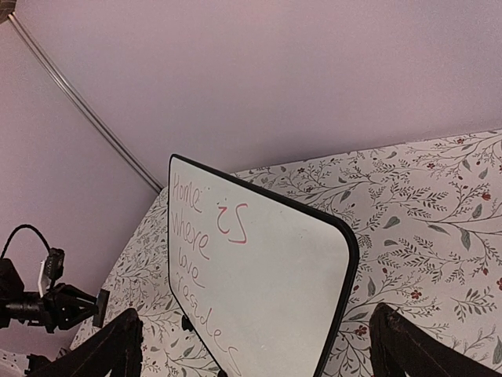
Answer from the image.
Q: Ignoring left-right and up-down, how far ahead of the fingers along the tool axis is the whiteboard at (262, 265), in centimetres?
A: The whiteboard at (262, 265): 13.1 cm.
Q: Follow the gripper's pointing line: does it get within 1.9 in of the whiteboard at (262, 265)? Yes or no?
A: No
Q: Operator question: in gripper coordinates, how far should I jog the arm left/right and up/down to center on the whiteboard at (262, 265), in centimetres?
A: Move the gripper 0.9 cm right and 8.5 cm down.
